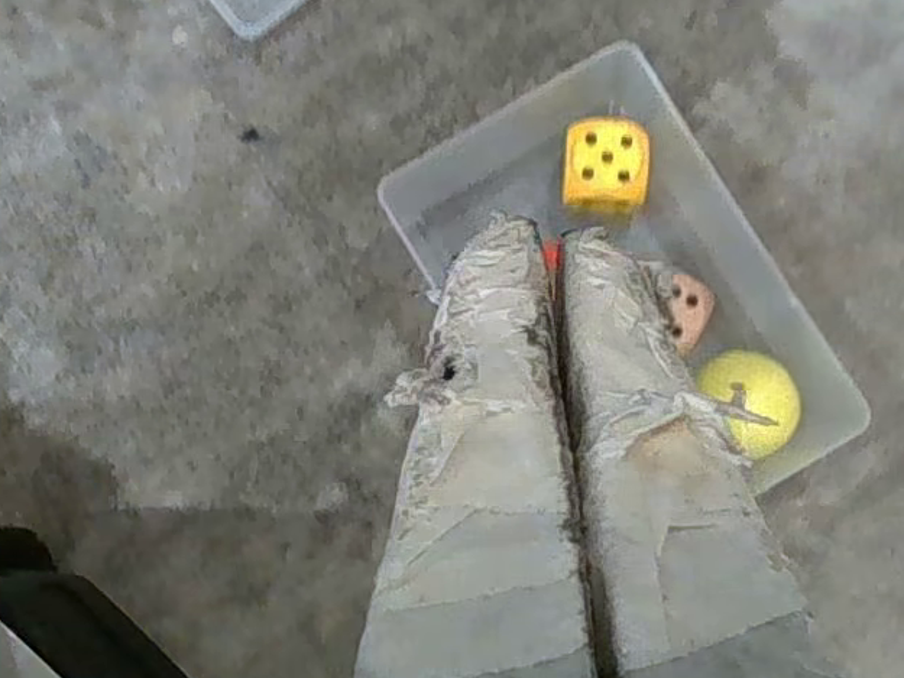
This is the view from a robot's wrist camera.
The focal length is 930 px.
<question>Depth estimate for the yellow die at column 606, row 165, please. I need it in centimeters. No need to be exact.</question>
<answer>Roughly 57 centimeters from the viewpoint.</answer>
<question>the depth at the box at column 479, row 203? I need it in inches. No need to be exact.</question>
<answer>About 25 inches from the camera.</answer>
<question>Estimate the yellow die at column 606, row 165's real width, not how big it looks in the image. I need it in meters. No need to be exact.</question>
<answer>About 0.05 meters.</answer>
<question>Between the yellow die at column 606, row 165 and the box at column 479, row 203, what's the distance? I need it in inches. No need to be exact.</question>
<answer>It comes to 4 inches.</answer>
